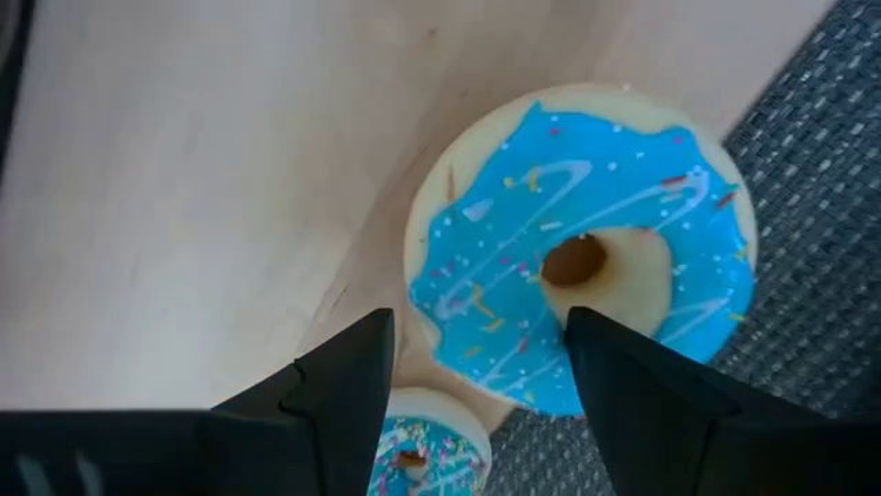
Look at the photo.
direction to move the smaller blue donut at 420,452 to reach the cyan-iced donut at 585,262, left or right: right
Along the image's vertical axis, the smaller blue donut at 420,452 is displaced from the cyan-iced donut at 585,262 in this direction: down.
